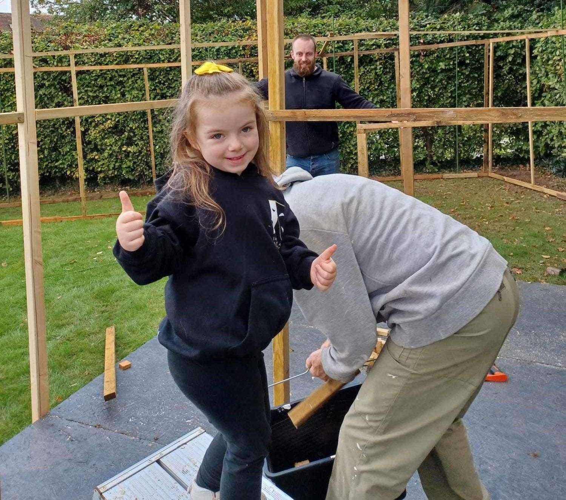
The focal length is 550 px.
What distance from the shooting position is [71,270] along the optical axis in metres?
5.73

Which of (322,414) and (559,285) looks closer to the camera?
(322,414)

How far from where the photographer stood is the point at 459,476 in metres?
1.76

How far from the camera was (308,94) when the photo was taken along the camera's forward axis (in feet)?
16.5

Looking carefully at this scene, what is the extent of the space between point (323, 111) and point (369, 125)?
2.28 metres

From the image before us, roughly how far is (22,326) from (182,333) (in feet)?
11.4

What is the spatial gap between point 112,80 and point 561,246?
7288 mm

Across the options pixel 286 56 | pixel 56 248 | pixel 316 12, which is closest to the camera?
pixel 56 248

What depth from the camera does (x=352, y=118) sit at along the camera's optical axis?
2070mm

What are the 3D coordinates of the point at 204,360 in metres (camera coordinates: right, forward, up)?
(-0.20, 1.44, -0.29)

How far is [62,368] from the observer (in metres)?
3.71

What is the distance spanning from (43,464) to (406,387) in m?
1.78

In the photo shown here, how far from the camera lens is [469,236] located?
5.20 feet

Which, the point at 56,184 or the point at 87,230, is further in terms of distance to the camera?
the point at 56,184

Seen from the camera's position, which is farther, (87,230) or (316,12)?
(316,12)

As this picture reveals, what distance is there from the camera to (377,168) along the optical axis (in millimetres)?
9984

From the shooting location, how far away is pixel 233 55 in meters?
9.35

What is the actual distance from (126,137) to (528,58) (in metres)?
6.30

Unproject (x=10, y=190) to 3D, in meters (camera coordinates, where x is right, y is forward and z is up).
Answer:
(-4.60, 9.34, 1.01)

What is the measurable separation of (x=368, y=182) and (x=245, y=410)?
711mm

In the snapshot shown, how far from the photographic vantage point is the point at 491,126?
8.97 meters

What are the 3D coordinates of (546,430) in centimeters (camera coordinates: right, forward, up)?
(123, 258, -84)

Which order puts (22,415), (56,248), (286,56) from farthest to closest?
(286,56) → (56,248) → (22,415)
